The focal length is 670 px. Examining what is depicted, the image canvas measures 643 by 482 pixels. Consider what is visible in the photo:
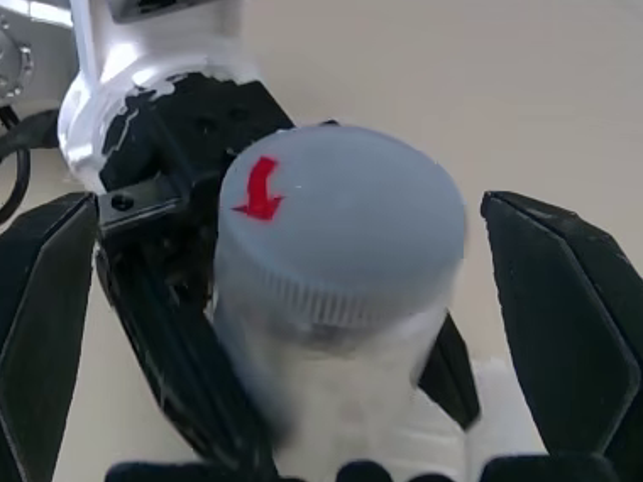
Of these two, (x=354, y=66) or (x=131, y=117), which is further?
(x=354, y=66)

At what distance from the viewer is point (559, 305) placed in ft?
0.335

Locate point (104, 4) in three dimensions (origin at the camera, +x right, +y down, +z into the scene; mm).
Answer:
(-59, -64, 170)

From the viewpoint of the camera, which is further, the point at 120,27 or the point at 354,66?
the point at 354,66

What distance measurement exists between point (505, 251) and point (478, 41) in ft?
1.491

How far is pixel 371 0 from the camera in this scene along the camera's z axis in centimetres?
56.9

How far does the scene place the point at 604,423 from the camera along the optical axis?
0.089 metres

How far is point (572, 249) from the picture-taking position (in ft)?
0.334

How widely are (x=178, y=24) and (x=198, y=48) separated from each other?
0.011m

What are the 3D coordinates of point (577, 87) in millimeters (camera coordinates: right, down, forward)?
(187, -114, 507)

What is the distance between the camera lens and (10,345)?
79mm

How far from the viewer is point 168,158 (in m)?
0.173

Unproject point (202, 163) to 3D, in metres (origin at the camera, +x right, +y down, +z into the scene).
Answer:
(-0.031, -0.020, 0.169)

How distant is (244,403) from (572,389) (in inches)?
3.02

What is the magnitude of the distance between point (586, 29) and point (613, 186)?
202mm

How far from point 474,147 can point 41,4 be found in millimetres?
304

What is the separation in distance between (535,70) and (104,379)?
38.9 cm

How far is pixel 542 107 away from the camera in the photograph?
482mm

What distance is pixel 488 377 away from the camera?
0.318m

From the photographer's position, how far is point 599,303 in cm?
9.2

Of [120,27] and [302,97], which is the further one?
[302,97]
